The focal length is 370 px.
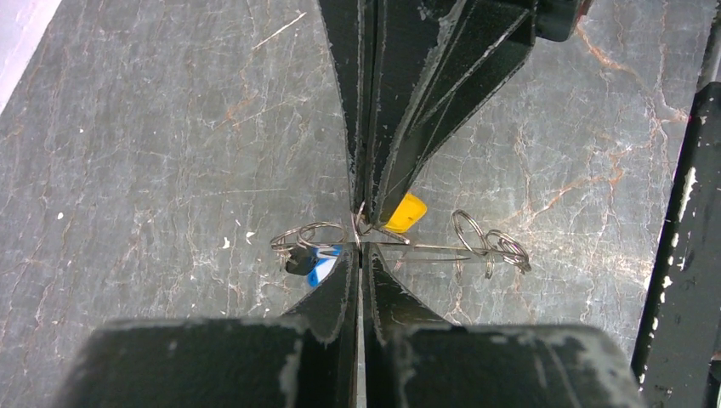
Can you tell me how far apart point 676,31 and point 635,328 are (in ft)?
0.836

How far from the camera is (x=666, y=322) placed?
272 mm

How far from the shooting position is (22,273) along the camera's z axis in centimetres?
38.6

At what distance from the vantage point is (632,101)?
1.017 ft

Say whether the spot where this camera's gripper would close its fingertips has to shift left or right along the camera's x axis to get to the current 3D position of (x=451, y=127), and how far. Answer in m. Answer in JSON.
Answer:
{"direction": "right", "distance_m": 0.031}

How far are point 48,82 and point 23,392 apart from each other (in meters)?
0.343

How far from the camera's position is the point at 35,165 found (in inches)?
16.30

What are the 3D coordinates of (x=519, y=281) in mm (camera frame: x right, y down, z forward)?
(124, 62, 297)

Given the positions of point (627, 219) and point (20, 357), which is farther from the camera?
point (20, 357)

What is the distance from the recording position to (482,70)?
0.121m

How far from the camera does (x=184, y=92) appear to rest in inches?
15.64

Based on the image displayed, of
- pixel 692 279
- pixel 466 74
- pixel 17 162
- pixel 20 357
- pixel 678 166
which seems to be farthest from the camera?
pixel 17 162

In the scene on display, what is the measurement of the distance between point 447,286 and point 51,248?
1.347ft

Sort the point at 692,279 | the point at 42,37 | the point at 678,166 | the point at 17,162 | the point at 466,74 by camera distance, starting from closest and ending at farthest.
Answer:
the point at 466,74
the point at 692,279
the point at 678,166
the point at 17,162
the point at 42,37

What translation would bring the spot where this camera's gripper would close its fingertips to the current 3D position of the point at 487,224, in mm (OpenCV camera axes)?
(105, -2, 162)

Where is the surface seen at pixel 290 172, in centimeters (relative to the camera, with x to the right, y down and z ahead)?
(-7.3, -3.2, 35.4)

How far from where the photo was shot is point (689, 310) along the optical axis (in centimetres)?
27.1

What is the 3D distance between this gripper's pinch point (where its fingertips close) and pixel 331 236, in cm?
18.7

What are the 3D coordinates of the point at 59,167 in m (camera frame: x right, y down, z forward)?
(-0.344, -0.042, 0.407)

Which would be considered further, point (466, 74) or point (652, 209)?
point (652, 209)

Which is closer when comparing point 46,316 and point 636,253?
point 636,253

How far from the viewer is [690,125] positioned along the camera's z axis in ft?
0.983

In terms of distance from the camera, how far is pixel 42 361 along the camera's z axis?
36.0cm

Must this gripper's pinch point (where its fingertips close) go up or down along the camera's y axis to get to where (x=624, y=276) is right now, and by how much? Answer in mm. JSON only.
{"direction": "down", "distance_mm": 37}

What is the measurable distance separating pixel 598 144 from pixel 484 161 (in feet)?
0.311

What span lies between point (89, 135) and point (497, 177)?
43.7 cm

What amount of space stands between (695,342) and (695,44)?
0.245 meters
